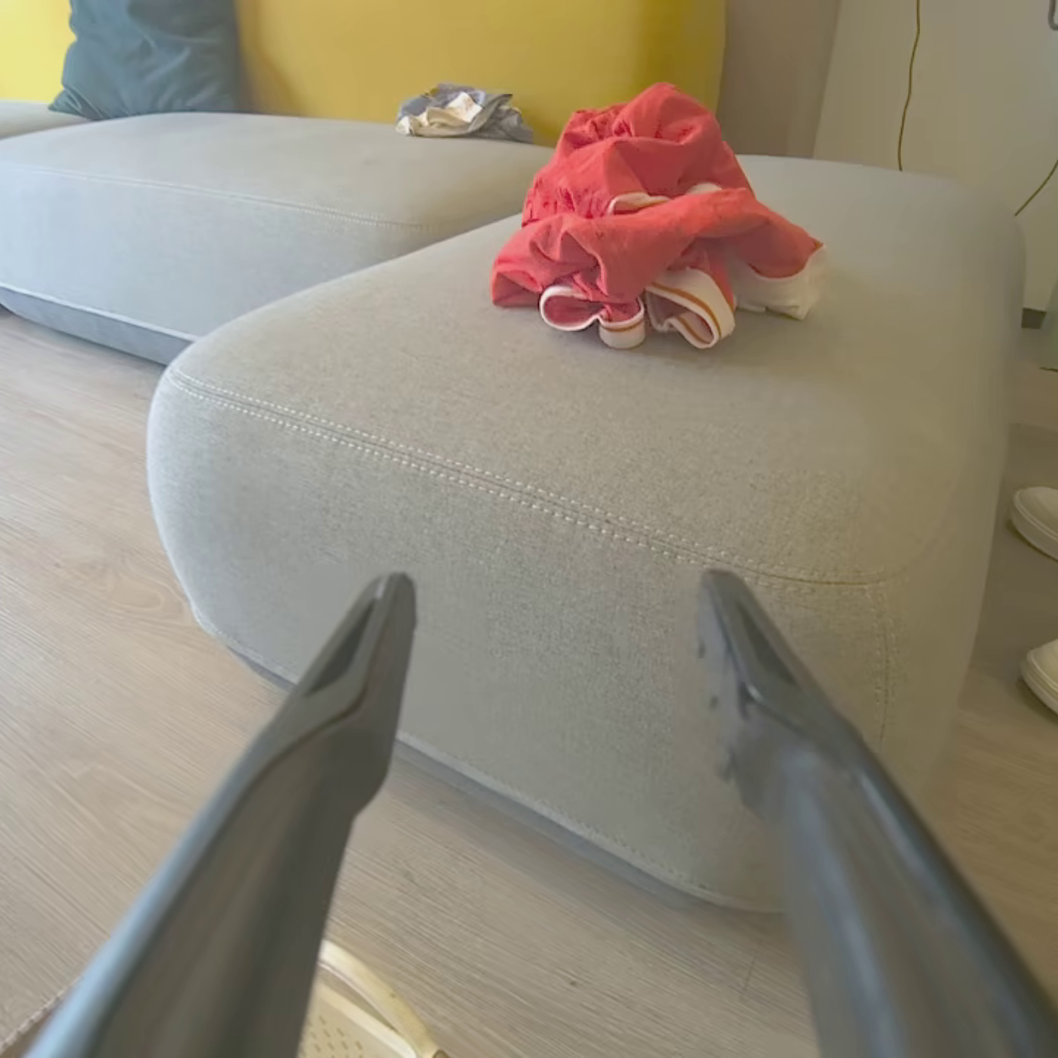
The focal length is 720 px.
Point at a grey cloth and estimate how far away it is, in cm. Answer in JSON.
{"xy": [453, 112], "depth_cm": 111.5}
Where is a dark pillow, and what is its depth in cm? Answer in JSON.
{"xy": [152, 60], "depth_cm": 138.9}
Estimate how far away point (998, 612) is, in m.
0.820
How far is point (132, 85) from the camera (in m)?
1.410
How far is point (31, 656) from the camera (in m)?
0.703
